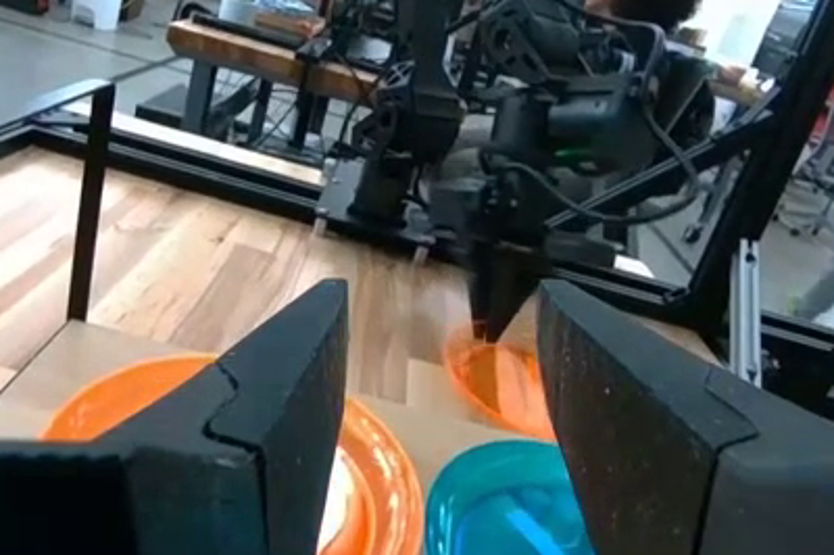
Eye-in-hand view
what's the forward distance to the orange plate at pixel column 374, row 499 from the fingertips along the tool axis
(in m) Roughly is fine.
0.14 m.
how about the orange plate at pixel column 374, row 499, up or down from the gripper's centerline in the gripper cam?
Down.
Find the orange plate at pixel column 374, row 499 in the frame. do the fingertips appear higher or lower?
Higher.
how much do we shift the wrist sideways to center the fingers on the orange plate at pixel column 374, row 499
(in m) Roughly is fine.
Left 0.02 m.
